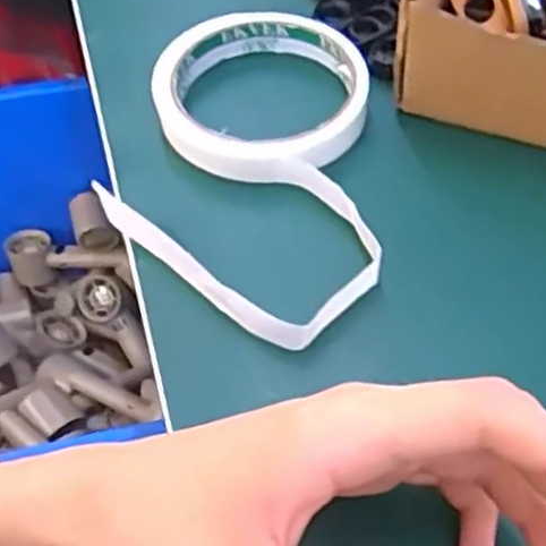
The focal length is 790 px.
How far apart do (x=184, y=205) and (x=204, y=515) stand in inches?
7.42

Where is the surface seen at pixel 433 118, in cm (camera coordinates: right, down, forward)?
(7.3, -6.8, 36.0)

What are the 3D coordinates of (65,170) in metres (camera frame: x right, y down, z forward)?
(-0.254, -0.122, 1.064)

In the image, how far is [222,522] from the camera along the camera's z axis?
191 millimetres

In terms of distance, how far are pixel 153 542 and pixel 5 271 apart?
1.009m

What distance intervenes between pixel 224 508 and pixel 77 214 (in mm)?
914

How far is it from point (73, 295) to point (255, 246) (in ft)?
2.434

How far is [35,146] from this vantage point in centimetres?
102.7

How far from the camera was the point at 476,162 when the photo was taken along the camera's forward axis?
355 millimetres

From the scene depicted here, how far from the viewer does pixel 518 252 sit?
33.4 centimetres

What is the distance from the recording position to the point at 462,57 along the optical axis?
1.074 feet

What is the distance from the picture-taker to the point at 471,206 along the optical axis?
34.9 cm

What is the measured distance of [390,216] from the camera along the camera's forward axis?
1.161 ft

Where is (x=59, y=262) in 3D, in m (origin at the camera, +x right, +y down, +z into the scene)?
(-0.273, -0.008, 1.092)

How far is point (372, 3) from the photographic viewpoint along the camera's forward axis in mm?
406

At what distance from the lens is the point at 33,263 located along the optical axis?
1.094 meters
